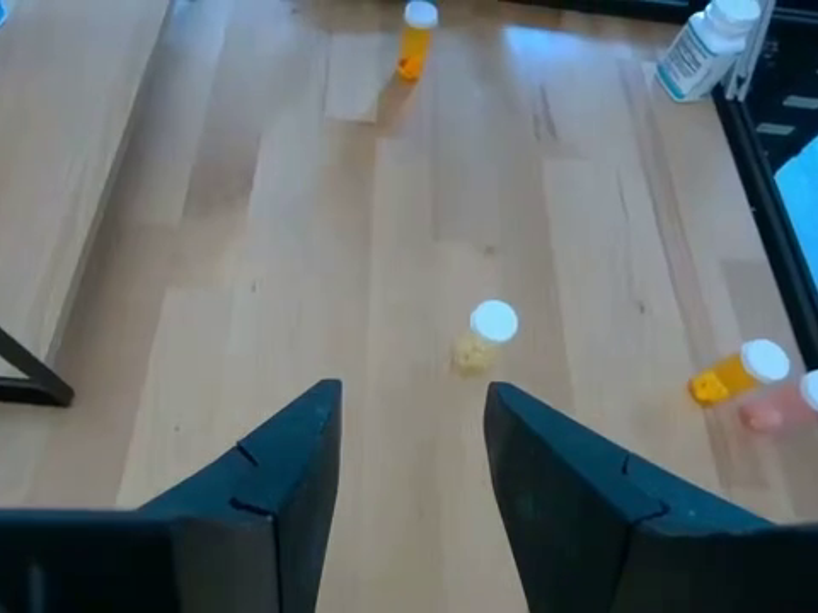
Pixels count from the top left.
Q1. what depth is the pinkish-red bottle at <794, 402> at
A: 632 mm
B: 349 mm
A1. B

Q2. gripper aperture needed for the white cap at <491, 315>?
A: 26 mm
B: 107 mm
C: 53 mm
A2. A

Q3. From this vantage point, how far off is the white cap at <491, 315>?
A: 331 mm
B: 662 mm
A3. A

